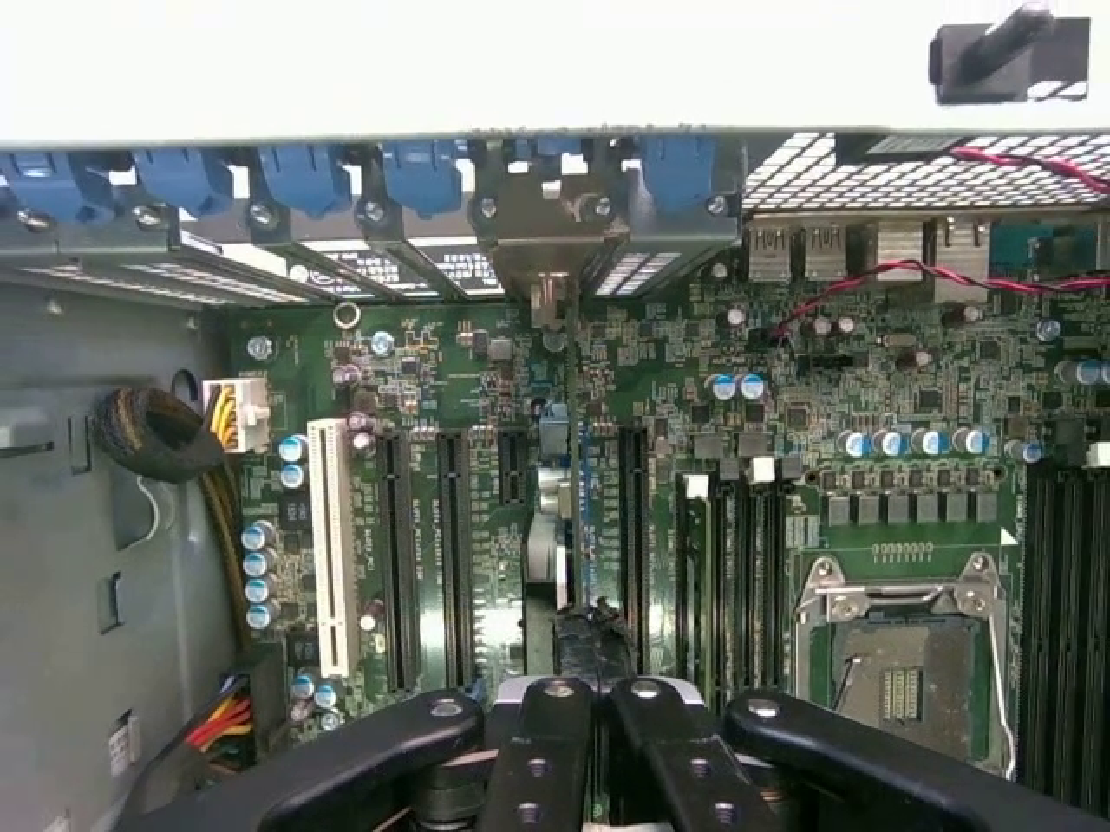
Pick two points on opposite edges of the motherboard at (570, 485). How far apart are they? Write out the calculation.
Real span ≈ 27.7 cm
Edges: (241, 468), (1036, 509)
Span in pixels = sqrt((1036 - 241)^2 + (509 - 468)^2) = 796 px
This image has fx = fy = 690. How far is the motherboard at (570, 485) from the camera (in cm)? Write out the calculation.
Distance from the camera = focal length * real span / span in pixels = 690 * 27.7 / 796 = 24.0 cm
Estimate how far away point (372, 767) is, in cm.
8.2
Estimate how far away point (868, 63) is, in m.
0.081
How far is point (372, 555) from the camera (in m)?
0.235
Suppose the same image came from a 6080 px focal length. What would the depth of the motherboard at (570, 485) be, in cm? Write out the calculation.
Distance from the camera = focal length * real span / span in pixels = 6080 * 27.7 / 796 = 211.6 cm
